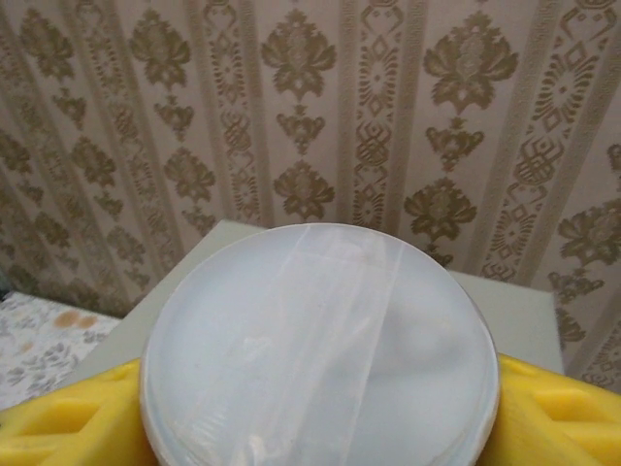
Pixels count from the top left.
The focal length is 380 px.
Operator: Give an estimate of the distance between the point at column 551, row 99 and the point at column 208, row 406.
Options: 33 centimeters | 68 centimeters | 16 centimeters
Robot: 33 centimeters
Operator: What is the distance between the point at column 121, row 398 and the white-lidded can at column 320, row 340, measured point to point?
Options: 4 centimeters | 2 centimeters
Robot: 4 centimeters
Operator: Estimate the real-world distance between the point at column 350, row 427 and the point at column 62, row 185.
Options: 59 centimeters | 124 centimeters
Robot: 59 centimeters
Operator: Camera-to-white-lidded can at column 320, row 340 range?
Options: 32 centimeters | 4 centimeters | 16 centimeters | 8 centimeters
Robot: 8 centimeters
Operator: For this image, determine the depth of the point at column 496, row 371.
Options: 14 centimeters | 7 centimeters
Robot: 7 centimeters
